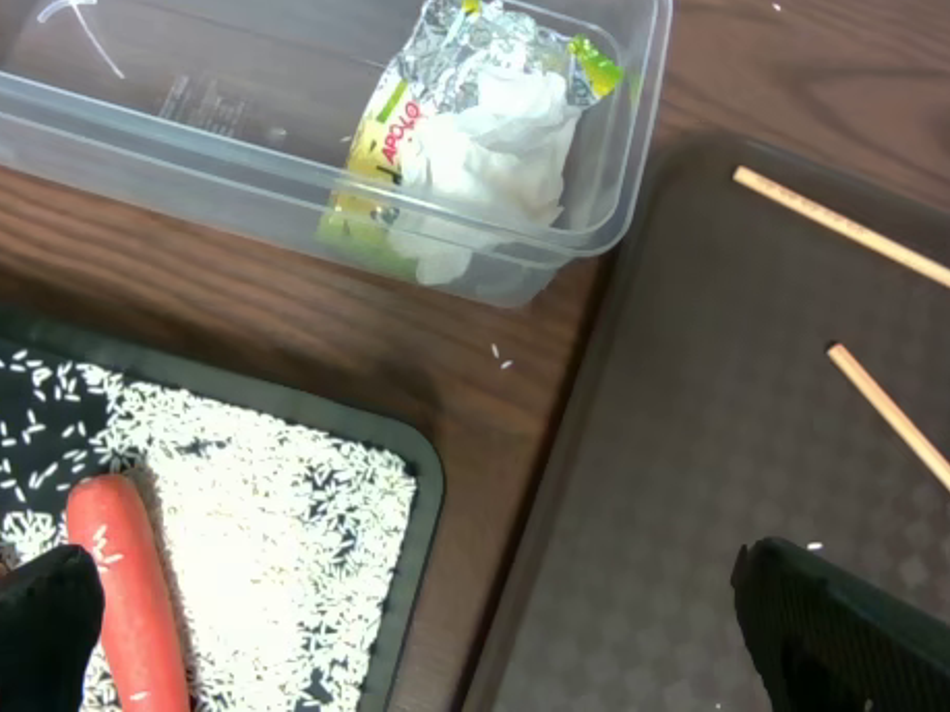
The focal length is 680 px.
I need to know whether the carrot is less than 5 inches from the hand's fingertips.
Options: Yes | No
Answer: No
